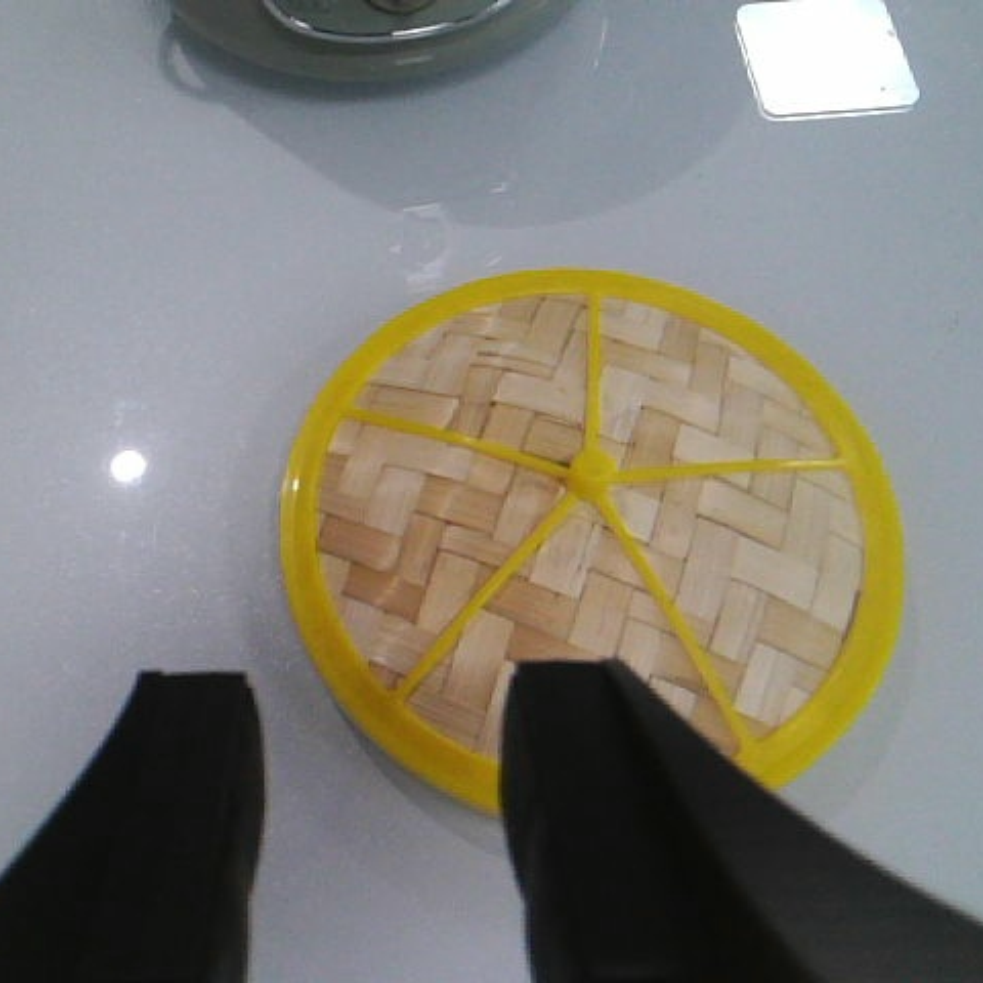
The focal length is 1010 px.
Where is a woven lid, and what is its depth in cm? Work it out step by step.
Location: (564, 461)
Opposite edges: (286, 560), (896, 506)
Size in pixels = sqrt((896 - 286)^2 + (560 - 506)^2) = 612 px
Physical size: about 21.8 cm
Distance from the camera = focal length * physical size / size in pixels = 1010 * 21.8 / 612 = 36.0 cm
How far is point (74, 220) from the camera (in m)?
0.471
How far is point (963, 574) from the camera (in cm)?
36.9
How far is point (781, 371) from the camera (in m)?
0.388
